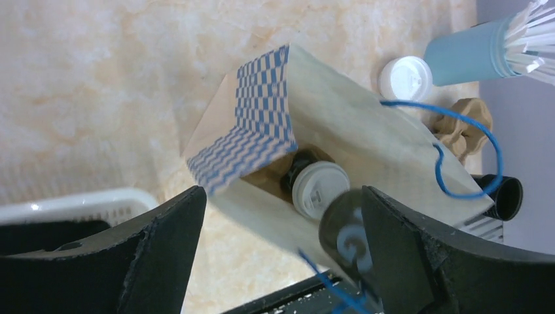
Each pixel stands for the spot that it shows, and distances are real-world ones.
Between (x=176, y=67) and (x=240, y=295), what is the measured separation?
399mm

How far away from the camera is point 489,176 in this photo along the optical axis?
1.870ft

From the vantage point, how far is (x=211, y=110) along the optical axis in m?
0.446

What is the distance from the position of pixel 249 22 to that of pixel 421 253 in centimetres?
45.8

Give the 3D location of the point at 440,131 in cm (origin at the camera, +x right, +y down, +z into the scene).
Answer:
(33.4, -5.5, 59.2)

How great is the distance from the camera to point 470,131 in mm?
612

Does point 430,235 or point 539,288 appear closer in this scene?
point 539,288

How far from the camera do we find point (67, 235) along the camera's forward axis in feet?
1.149

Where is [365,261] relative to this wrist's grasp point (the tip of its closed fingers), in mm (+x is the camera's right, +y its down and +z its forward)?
(61, 57, 56)

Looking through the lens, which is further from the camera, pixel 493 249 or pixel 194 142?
pixel 194 142

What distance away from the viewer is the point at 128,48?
0.397 metres

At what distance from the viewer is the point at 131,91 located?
0.404 metres

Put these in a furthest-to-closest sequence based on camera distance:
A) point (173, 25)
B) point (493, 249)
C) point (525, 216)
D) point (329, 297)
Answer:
point (525, 216)
point (329, 297)
point (173, 25)
point (493, 249)

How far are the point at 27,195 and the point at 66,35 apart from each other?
0.715 ft

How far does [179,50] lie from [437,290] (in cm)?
44.4

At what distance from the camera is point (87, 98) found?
0.384 meters

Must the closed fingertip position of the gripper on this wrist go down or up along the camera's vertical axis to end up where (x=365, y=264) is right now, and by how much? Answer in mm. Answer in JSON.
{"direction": "down", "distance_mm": 59}

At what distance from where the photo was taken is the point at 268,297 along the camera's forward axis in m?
0.526

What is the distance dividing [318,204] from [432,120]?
1.294 feet

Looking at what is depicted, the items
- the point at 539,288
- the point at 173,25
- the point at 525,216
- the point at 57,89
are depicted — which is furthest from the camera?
the point at 525,216

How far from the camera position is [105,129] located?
0.397m

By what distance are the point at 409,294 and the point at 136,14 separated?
46.3 cm

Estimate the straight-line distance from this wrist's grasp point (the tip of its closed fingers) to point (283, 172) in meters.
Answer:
0.311

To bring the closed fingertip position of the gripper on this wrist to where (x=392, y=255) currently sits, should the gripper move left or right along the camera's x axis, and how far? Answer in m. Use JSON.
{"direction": "right", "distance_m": 0.042}

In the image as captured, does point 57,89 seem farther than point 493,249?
Yes

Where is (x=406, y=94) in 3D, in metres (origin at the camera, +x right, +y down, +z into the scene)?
(0.244, -0.123, 0.551)

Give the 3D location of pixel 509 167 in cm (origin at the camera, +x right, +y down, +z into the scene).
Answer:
(59.2, 2.6, 72.7)
